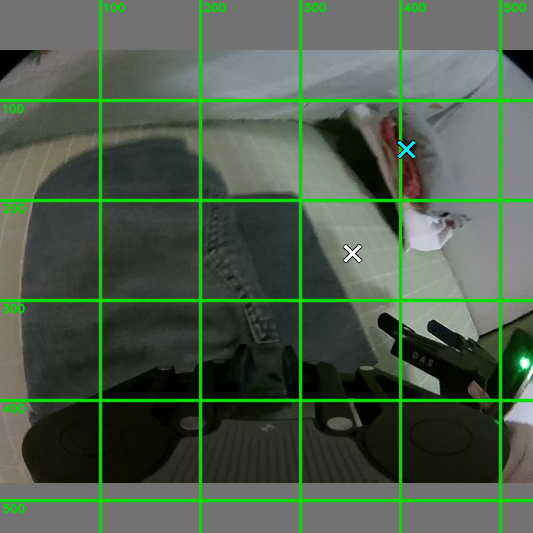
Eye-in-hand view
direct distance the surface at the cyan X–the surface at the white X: 28.1 centimetres.
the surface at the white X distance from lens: 37.8 centimetres.
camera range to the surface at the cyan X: 40.5 centimetres.
